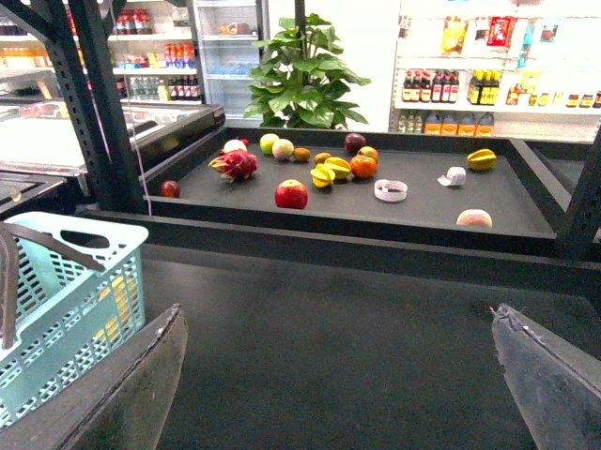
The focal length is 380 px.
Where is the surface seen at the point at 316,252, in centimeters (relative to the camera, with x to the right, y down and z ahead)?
(3.5, 5.0, 82.0)

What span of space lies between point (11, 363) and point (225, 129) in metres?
1.271

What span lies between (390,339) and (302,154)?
86.5cm

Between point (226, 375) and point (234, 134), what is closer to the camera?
point (226, 375)

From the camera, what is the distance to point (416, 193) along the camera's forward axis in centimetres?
113.6

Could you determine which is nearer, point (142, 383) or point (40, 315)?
point (142, 383)

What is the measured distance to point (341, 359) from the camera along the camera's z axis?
610 mm

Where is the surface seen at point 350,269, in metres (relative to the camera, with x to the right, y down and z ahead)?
(0.108, 0.087, 0.814)

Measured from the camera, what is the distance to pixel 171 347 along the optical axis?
0.088m

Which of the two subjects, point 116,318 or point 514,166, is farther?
point 514,166

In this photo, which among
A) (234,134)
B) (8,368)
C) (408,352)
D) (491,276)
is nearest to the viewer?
(8,368)

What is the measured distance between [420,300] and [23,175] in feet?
3.281

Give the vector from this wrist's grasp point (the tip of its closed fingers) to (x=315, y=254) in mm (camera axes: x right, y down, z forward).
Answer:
(23, 32, 722)

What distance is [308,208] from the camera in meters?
1.059

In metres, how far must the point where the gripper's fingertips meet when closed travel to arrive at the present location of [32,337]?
0.421

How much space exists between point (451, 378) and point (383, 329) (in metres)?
0.134

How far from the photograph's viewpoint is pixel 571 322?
0.668m

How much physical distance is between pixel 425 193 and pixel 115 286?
2.974 feet

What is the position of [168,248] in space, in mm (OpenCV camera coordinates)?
(-316, 46, 891)

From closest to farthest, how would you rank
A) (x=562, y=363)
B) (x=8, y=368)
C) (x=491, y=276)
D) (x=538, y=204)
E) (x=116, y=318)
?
(x=562, y=363)
(x=8, y=368)
(x=116, y=318)
(x=491, y=276)
(x=538, y=204)

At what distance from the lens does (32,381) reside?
1.372 feet

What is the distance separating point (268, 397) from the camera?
55.4 centimetres

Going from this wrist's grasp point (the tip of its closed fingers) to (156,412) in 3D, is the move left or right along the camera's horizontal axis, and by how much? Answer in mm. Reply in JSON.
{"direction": "left", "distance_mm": 40}

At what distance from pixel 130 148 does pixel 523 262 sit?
3.009 ft

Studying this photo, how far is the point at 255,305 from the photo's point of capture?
0.722 meters

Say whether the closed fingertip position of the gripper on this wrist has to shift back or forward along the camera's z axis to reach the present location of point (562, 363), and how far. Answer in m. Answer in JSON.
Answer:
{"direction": "back", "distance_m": 0.025}

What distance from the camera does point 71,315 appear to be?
0.464 m
